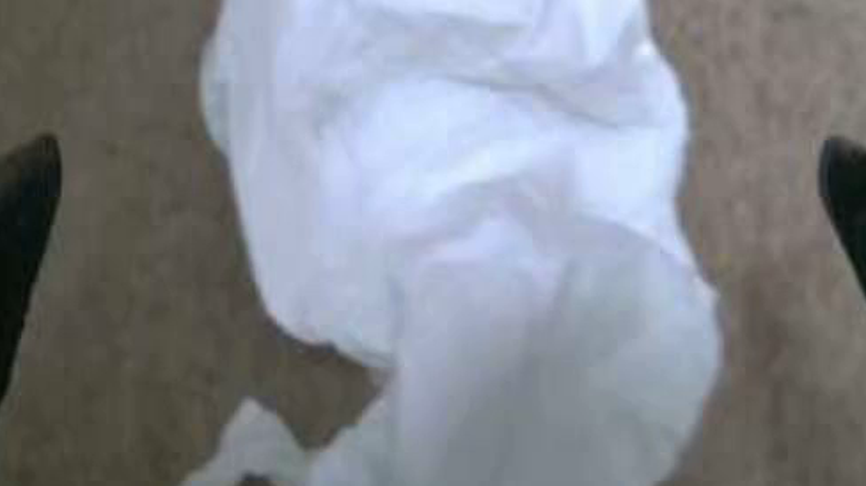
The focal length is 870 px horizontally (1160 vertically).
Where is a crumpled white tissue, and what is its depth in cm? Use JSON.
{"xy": [460, 259], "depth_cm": 12.2}
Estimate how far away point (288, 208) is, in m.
0.140
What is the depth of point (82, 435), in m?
0.141
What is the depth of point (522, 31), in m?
0.148
